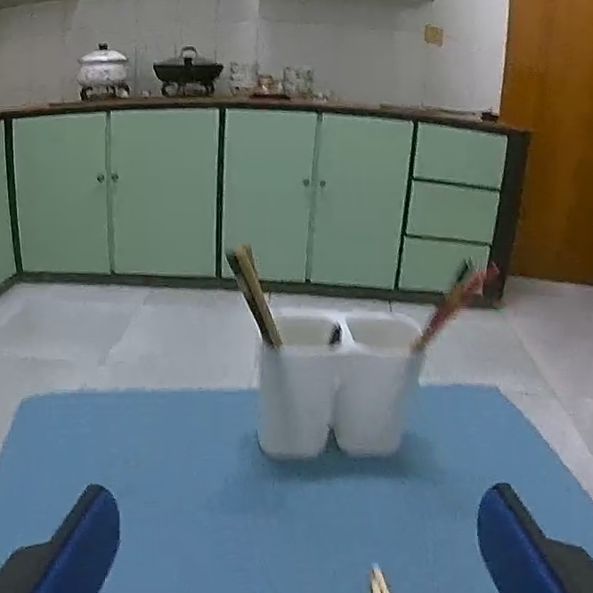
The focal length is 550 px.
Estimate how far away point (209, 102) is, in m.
1.919
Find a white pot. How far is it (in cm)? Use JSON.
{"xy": [105, 65], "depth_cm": 202.6}
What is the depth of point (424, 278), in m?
2.225
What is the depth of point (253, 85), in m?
1.973
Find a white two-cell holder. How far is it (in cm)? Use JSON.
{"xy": [382, 367], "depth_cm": 47.8}
